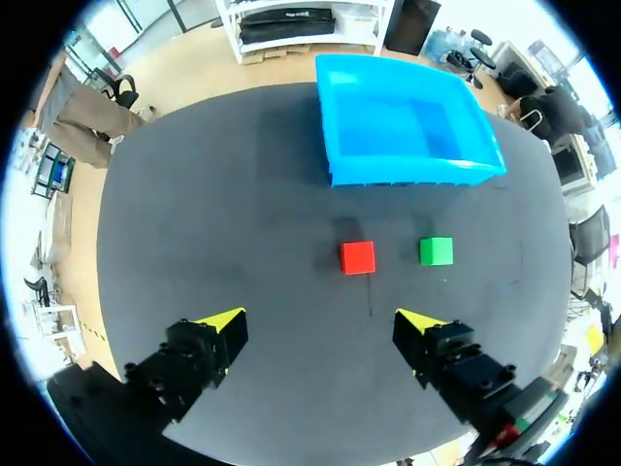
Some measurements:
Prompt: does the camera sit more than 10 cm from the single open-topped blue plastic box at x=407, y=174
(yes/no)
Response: yes

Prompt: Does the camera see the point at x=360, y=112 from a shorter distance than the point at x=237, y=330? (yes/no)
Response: no

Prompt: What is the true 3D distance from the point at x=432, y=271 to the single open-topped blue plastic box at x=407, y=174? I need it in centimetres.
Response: around 11.8 cm

